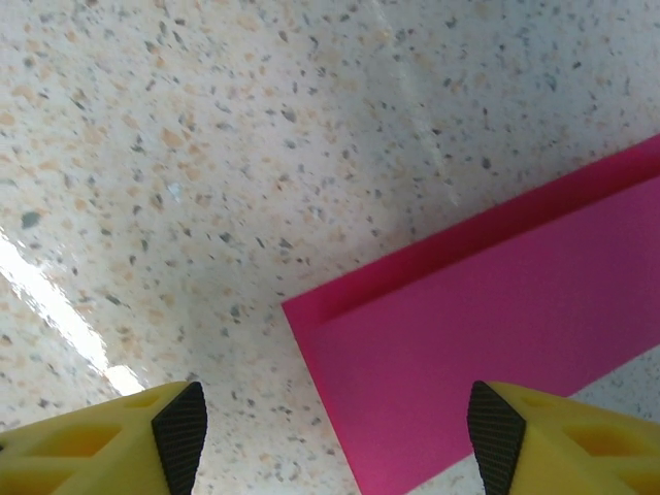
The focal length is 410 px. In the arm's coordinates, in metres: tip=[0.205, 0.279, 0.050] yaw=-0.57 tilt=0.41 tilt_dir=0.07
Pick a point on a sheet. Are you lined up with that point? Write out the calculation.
Sheet: pixel (495, 361)
Going straight down, the gripper lands at: (295, 332)
Gap right in the image ~ 0.076 m
Gap up in the image ~ -0.021 m
Image right, in the arm's axes = (cos(yaw), sin(yaw)) = (cos(-0.57), sin(-0.57)) = (0.842, -0.540)
Image up, in the arm's axes = (-sin(yaw), cos(yaw)) = (0.540, 0.842)
Move = gap right * image right + gap up * image up = 0.076 * (0.842, -0.540) + (-0.021) * (0.540, 0.842) = (0.053, -0.059) m
Goal = tip + move = (0.205, 0.279) + (0.053, -0.059) = (0.258, 0.220) m
Distance to move = sqrt(0.053**2 + (-0.059)**2) = 0.079 m
Lined up (within 0.02 m)? 0.079 >= 0.02, so no
